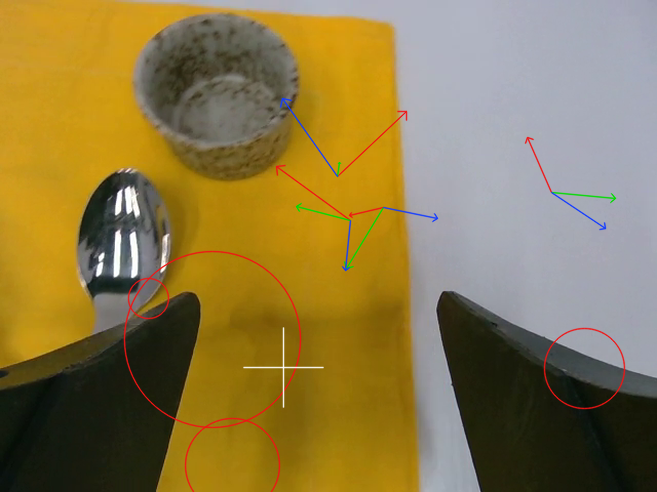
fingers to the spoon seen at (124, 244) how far 0.09 m
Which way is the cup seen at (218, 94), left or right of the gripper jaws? left
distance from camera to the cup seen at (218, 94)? 0.21 m
